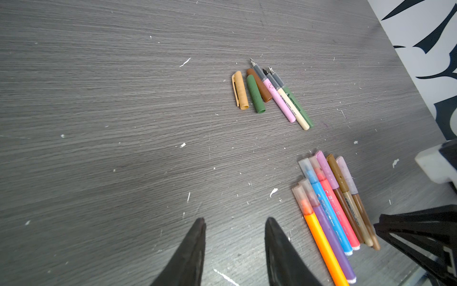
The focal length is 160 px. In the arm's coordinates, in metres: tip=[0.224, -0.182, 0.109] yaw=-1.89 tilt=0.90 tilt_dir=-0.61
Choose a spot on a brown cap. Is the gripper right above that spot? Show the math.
Brown cap: at (265, 94)
Where the gripper would land: (203, 218)
Gap right in the picture ≈ 0.088 m
Gap up in the picture ≈ 0.166 m
Picture right, in the arm's axes = (cos(yaw), sin(yaw)) = (cos(-1.89), sin(-1.89)) = (-0.314, -0.949)
Picture up, in the arm's axes = (-sin(yaw), cos(yaw)) = (0.949, -0.314)
Move = gap right · picture right + gap up · picture up = 0.088 · (-0.314, -0.949) + 0.166 · (0.949, -0.314) = (0.130, -0.136) m
Target = tip + move = (0.224, -0.182) + (0.130, -0.136) = (0.354, -0.318) m
Length of the move = √(0.130² + (-0.136)²) = 0.188 m
Lined up (within 0.02 m)? 0.188 ≥ 0.02, so no
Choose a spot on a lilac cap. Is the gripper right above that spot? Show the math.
Lilac cap: at (319, 155)
Where the gripper would land: (203, 218)
Gap right in the picture ≈ 0.179 m
Gap up in the picture ≈ 0.079 m
Picture right, in the arm's axes = (cos(yaw), sin(yaw)) = (cos(-1.89), sin(-1.89)) = (-0.314, -0.949)
Picture up, in the arm's axes = (-sin(yaw), cos(yaw)) = (0.949, -0.314)
Move = gap right · picture right + gap up · picture up = 0.179 · (-0.314, -0.949) + 0.079 · (0.949, -0.314) = (0.019, -0.195) m
Target = tip + move = (0.224, -0.182) + (0.019, -0.195) = (0.243, -0.377) m
Length of the move = √(0.019² + (-0.195)²) = 0.196 m
Lined up (within 0.02 m)? 0.196 ≥ 0.02, so no
